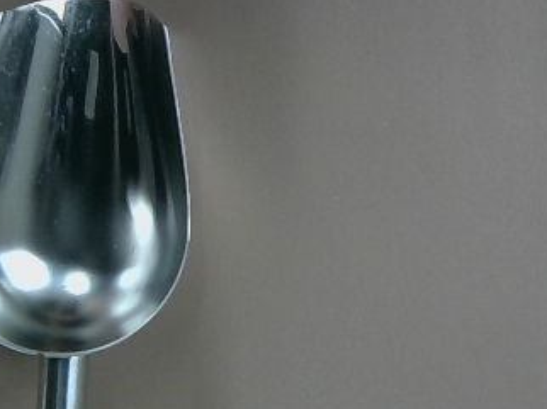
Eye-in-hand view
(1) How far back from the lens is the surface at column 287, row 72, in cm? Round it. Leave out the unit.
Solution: 35
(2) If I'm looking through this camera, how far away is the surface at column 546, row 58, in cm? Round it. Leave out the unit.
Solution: 34
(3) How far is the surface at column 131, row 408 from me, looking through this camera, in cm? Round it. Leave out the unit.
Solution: 37
